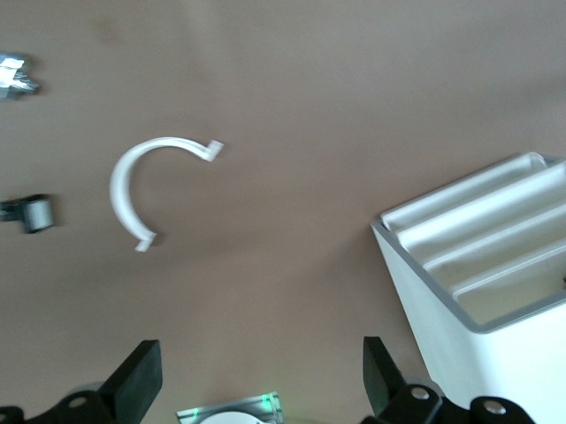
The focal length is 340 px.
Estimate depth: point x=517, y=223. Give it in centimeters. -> 41.1cm
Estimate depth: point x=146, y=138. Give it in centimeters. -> 47.7cm
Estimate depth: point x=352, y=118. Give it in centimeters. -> 49.4cm
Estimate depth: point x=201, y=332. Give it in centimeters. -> 58.9cm
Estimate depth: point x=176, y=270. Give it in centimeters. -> 54.7cm
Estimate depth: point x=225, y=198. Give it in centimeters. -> 51.6cm
